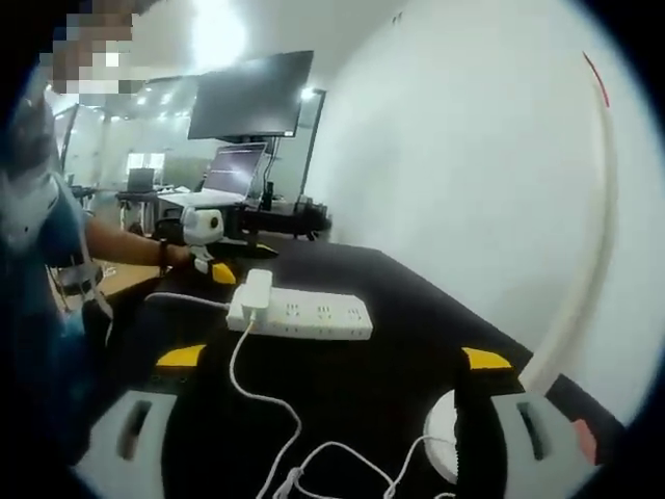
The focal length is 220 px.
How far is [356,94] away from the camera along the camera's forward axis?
1398 millimetres

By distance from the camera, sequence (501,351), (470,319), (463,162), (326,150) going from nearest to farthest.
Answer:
(501,351) → (470,319) → (463,162) → (326,150)

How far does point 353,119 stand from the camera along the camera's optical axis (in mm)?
1418

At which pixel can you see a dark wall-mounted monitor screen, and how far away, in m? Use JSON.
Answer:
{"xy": [249, 96], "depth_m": 0.667}

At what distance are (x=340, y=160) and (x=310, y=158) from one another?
1292mm

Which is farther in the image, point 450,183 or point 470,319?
point 450,183

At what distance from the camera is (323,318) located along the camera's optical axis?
29.0 centimetres

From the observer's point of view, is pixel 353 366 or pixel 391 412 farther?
pixel 353 366

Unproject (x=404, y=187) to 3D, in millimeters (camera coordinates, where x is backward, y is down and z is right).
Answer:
(-818, -253, 279)

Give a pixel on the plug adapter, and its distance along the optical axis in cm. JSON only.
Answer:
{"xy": [253, 293], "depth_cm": 22.6}

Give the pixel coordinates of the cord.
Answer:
(269, 399)

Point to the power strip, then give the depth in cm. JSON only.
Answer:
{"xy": [307, 315], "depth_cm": 28.7}

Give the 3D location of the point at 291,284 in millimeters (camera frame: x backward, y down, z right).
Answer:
(-443, 68, -88)

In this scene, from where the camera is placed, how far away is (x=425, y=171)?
27.76 inches

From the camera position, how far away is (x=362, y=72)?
133.0 cm

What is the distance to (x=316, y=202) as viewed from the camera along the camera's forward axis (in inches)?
83.42

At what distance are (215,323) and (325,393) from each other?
172 millimetres

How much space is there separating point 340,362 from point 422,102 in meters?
0.948

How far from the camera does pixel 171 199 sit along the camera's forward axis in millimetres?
645

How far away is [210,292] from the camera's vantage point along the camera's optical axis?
0.327m

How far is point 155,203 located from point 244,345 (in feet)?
10.318
